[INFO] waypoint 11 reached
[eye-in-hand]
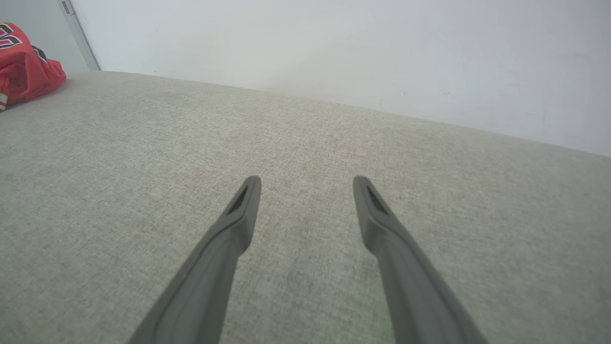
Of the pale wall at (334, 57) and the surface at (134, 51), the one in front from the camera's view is the pale wall at (334, 57).
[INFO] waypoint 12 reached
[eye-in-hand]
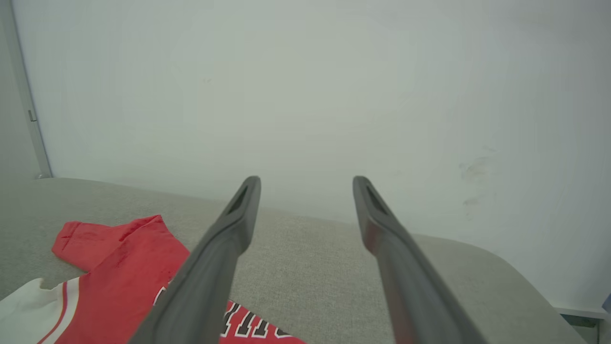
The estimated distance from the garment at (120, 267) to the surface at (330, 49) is 22.8 inches.
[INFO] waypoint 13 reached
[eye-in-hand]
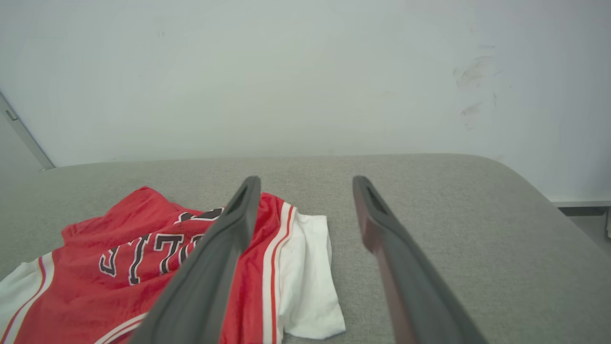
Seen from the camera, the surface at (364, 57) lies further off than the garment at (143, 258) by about 11.5 inches.
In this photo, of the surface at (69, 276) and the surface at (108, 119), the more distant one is the surface at (108, 119).
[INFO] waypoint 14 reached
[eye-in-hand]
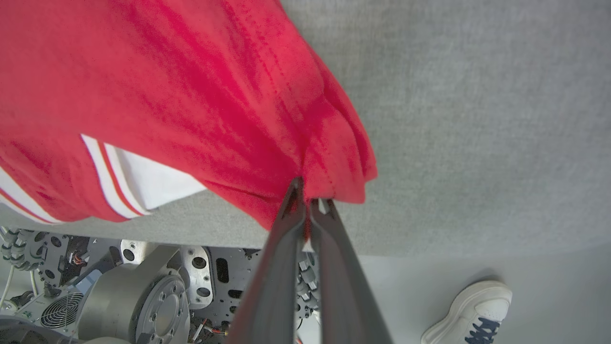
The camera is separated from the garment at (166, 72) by 4.4 inches.
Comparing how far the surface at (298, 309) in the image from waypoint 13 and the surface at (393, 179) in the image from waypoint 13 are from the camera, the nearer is the surface at (298, 309) in the image from waypoint 13.
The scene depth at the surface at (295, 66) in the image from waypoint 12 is 23.1 inches.
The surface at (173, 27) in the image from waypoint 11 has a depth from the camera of 22.0 inches.
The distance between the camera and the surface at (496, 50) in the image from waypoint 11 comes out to 14.0 inches.
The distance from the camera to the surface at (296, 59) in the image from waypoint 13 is 21.9 inches.
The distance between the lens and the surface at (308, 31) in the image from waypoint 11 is 17.6 inches.
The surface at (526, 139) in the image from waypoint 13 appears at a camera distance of 23.4 inches.
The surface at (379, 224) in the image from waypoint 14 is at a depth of 6.1 inches.
